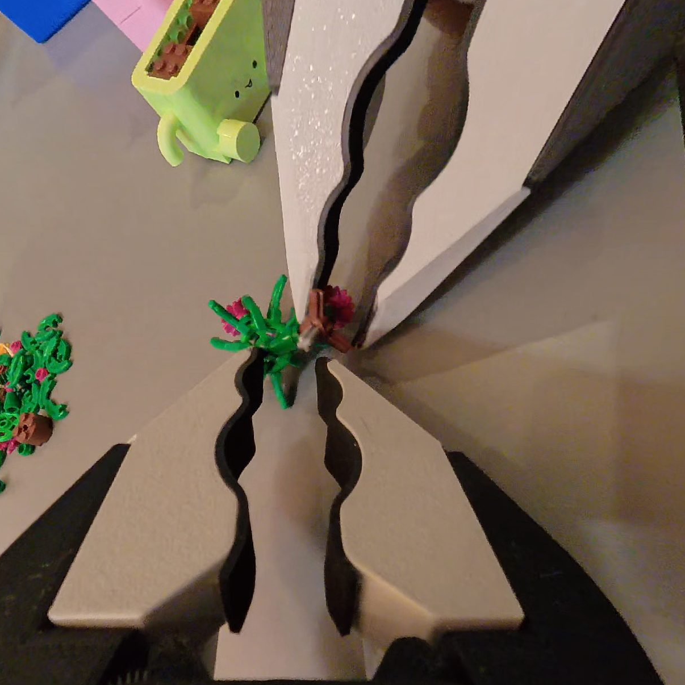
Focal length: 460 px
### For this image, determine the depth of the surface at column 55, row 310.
25.4 centimetres

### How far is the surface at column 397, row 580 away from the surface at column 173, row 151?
21.5 centimetres

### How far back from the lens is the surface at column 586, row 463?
12.2 centimetres

